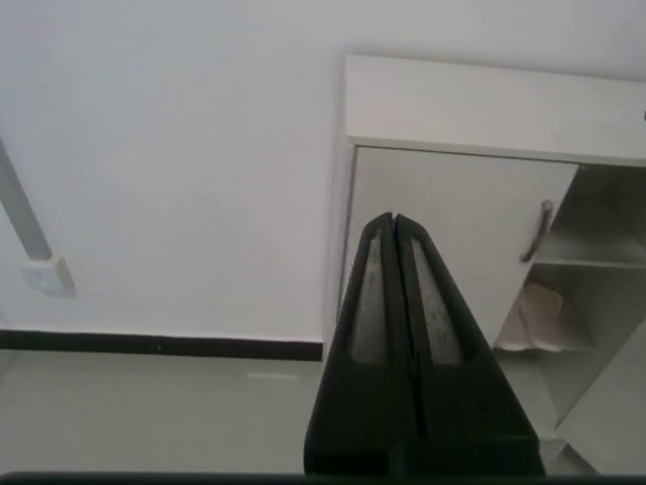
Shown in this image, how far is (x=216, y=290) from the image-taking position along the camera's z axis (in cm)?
98.7

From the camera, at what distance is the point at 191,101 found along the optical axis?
723mm

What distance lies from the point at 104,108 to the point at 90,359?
2.133 feet

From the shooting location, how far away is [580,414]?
31.66 inches

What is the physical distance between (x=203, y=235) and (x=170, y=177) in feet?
0.45

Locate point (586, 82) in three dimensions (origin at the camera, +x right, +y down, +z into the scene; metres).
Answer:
(0.400, -0.243, 0.640)

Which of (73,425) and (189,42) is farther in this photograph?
(73,425)

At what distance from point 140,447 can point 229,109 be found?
730 mm

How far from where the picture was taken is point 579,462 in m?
0.98

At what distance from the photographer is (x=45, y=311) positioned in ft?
3.42

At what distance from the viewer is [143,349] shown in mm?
1100

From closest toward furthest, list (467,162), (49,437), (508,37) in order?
(467,162) → (508,37) → (49,437)

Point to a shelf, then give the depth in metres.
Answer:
[595,259], 0.658 metres

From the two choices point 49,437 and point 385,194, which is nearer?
point 385,194

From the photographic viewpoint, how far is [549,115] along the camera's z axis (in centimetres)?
52.8

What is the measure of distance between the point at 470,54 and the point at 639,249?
418 millimetres

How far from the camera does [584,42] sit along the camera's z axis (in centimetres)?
64.2

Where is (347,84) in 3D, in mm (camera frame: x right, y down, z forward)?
(31, -197, 550)
